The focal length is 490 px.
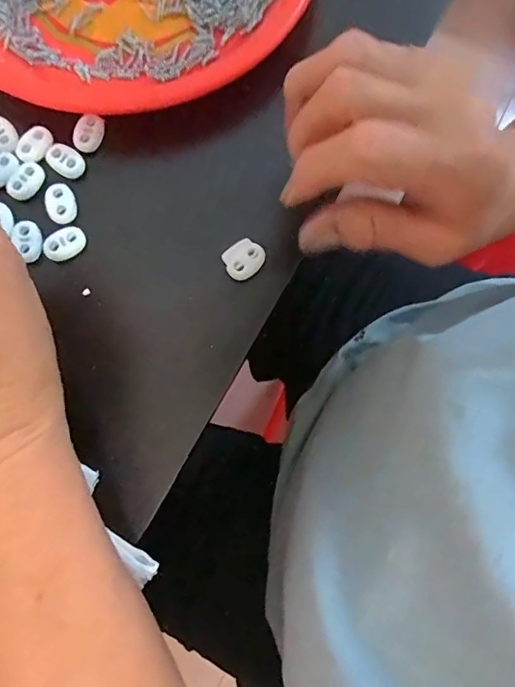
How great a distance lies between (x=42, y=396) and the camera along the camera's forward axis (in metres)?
0.187

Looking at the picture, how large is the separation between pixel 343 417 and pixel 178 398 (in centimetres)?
10.6

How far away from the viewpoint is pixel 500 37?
1501 mm

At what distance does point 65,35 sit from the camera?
28.4 centimetres

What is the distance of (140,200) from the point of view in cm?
29.5

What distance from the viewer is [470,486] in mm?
189

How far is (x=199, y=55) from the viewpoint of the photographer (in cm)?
27.9

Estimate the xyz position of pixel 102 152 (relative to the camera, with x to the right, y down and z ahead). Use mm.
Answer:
(-89, -109, 278)

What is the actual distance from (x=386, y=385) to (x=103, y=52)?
0.831 ft

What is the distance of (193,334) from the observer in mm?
307

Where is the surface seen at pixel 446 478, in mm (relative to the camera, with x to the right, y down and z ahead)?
(77, 55, 198)

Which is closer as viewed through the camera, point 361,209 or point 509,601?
point 509,601

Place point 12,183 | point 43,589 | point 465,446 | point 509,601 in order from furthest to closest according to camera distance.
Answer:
point 12,183 → point 465,446 → point 43,589 → point 509,601

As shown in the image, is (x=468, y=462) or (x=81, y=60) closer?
(x=468, y=462)

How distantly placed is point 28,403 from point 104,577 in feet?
0.250

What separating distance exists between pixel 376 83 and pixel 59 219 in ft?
0.570

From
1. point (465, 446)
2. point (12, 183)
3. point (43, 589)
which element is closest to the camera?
point (43, 589)

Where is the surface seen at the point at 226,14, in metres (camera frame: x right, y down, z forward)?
(-0.018, -0.191, 0.282)

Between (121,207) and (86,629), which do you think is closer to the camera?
(86,629)

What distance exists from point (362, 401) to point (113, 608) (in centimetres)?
17.7

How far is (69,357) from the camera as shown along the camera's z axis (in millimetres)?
274

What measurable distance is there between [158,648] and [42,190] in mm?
236

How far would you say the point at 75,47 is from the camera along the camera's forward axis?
28.2 cm
